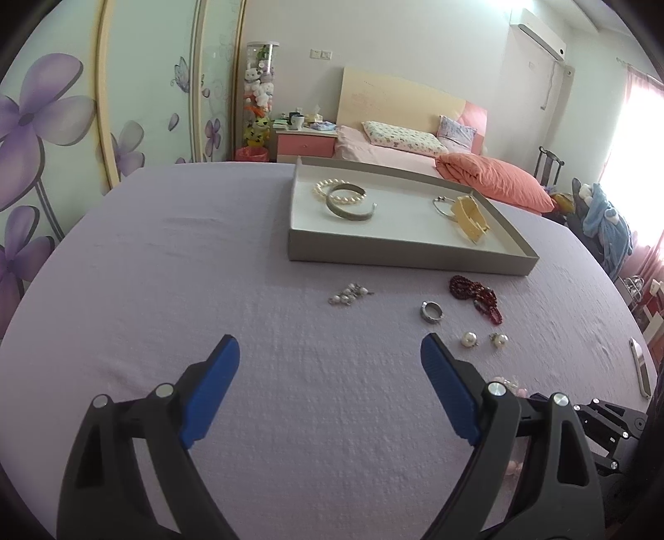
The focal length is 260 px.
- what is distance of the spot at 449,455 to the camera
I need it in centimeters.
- 12.4 centimeters
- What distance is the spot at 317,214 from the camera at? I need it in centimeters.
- 30.4 centimeters
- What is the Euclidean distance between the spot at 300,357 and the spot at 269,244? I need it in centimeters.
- 12.8 centimeters
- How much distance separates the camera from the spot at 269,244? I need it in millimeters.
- 253 millimeters
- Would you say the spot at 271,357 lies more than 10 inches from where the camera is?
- no
